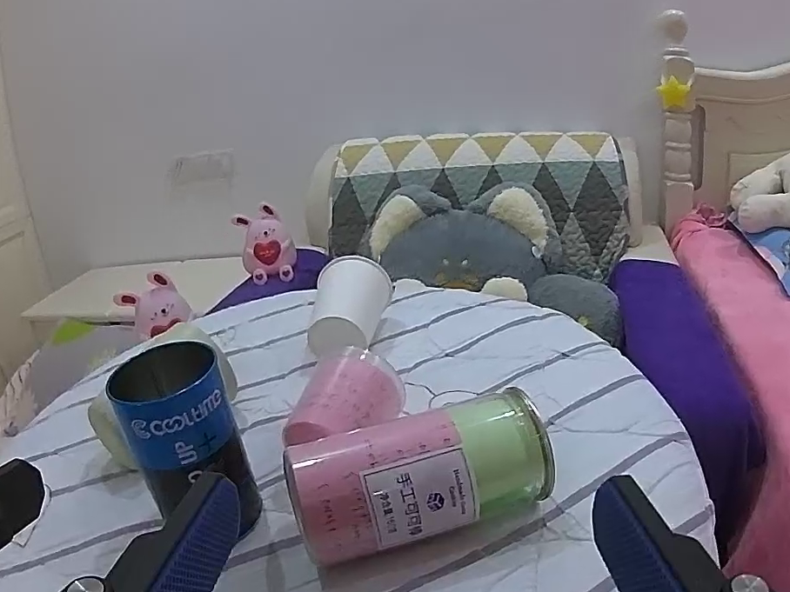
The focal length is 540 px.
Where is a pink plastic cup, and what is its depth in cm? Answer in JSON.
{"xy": [352, 391], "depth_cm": 32.5}
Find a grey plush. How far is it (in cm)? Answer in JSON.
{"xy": [445, 246], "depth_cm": 99.1}
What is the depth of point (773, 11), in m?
0.844
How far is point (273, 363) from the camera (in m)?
0.468
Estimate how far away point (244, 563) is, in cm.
26.9
